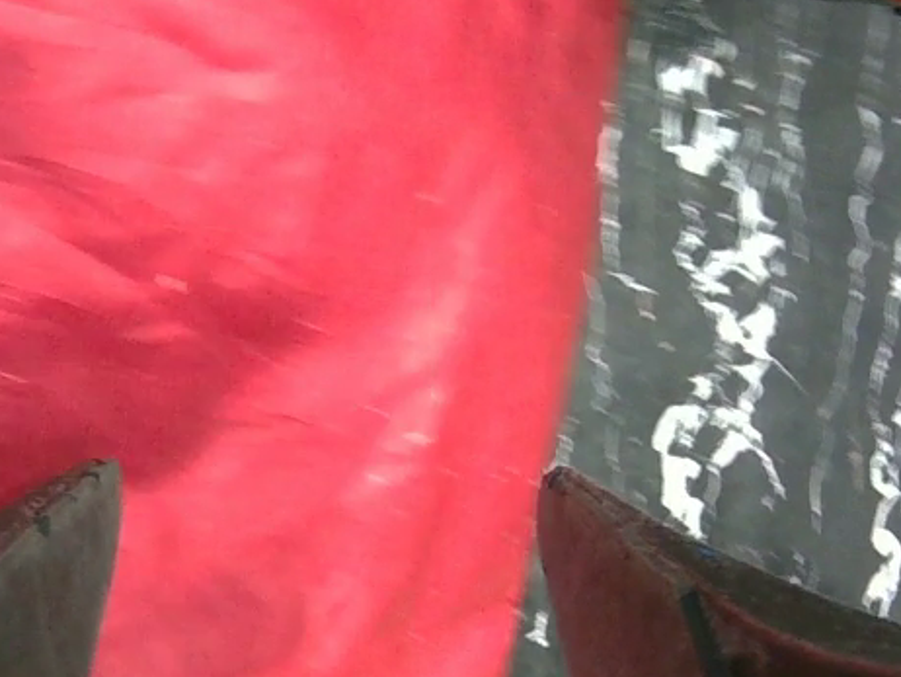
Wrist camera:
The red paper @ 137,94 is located 9.3cm from the end effector's fingertips.
